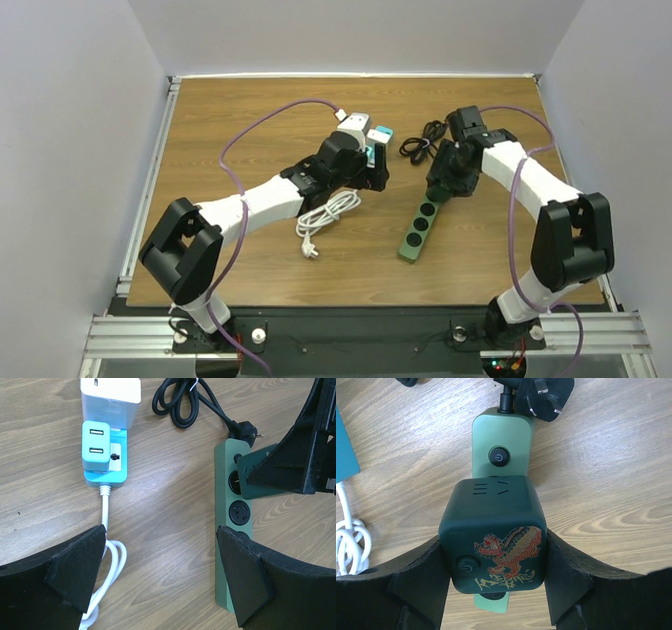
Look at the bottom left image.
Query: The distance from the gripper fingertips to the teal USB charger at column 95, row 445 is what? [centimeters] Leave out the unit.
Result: 10.6
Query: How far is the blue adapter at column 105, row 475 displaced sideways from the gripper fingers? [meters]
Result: left by 0.068
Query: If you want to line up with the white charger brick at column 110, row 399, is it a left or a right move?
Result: left
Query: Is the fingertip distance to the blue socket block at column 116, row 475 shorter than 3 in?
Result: no
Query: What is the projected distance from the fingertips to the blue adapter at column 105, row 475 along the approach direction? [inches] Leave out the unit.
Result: 3.8
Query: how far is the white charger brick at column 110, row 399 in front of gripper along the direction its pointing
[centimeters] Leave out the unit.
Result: 11.8
